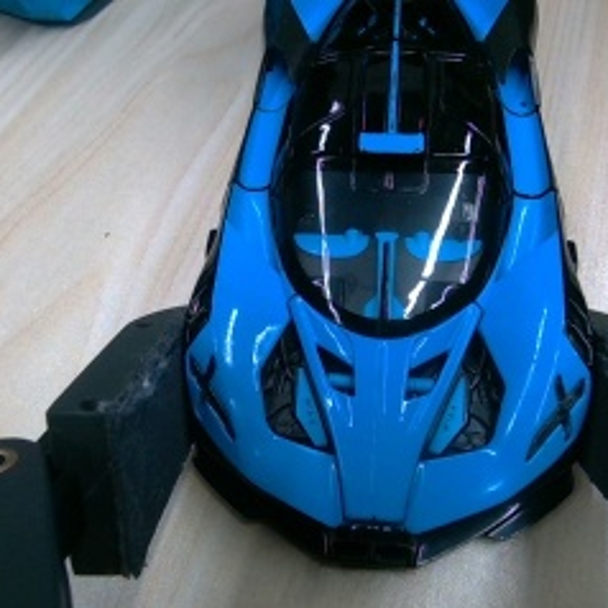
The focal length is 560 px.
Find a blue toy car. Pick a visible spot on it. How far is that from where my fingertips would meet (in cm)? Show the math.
Where the fingertips would meet: pixel (374, 343), depth ≈ 11.4 cm
Blue toy car: pixel (389, 351), depth ≈ 8.0 cm
Forward = object depth - fingertip depth = 8.0 - 11.4 = -3.4 cm
Right of the fingertips ≈ -0.1 cm
Down from the fingertips ≈ -0.1 cm
Total distance = √(forward² + right² + down²) = √((-3.4)² + (-0.1)² + (-0.1)²) = 3.4 cm
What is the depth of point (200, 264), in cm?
12.9
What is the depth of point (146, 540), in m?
0.07
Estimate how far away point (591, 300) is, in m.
0.12
